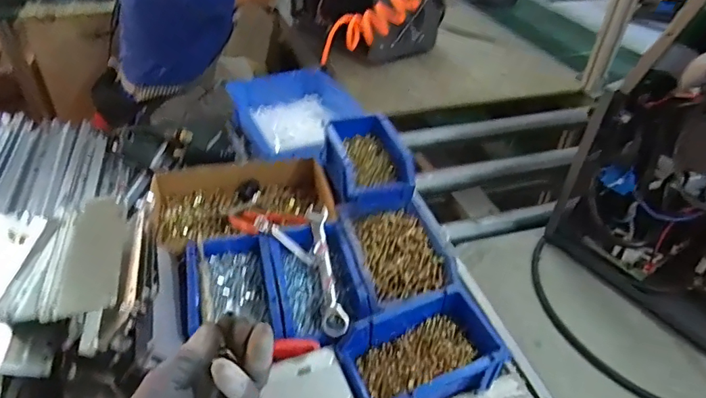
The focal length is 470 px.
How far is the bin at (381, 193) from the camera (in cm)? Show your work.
Opposite edges: (369, 115), (369, 210)
True span parallel to the image plane ≈ 14.4 cm
Span in the image = 210 − 115 = 95 px
Distance from the camera = focal length × true span ÷ span in the image = 470 × 14.4 ÷ 95 = 71.2 cm
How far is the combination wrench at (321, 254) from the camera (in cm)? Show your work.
Opposite edges: (320, 209), (337, 337)
True span parallel to the image plane ≈ 16.4 cm
Span in the image = √((337 − 320)² + (337 − 209)²) = 129 px
Distance from the camera = focal length × true span ÷ span in the image = 470 × 16.4 ÷ 129 = 59.8 cm
